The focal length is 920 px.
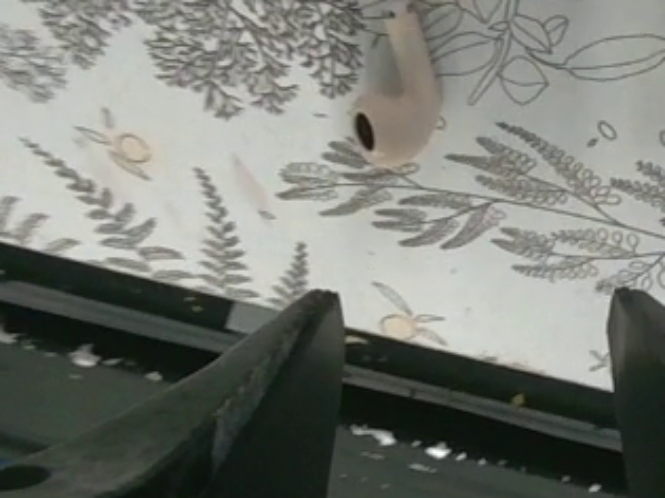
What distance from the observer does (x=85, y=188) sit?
22.6 cm

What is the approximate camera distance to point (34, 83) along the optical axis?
212mm

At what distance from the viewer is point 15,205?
237mm

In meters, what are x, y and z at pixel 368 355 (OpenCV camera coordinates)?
(0.010, 0.026, 0.231)

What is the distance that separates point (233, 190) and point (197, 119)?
0.02 metres

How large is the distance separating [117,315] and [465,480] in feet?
0.34

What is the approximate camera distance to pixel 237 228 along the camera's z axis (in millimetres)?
218

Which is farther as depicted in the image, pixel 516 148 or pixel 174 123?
pixel 174 123

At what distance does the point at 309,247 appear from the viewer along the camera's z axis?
0.21m

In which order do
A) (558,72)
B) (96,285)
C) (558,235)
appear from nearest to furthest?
(558,72), (558,235), (96,285)

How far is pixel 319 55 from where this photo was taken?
0.18 metres

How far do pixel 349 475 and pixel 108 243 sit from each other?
90 mm

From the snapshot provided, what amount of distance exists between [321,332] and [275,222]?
0.266 feet

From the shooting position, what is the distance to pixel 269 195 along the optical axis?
0.684 ft

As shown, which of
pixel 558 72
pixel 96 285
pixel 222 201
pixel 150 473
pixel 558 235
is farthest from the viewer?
pixel 96 285

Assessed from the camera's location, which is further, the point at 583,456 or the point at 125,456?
the point at 583,456

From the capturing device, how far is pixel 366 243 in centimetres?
20.8

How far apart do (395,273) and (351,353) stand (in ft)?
0.10

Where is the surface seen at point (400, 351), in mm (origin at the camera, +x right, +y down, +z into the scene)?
(17, 25, 226)

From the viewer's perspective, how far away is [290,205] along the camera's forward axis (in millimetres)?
208

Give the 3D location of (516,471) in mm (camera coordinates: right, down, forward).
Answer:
(48, 57, 234)

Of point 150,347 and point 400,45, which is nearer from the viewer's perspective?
point 400,45

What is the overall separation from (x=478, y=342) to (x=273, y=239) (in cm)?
5.3
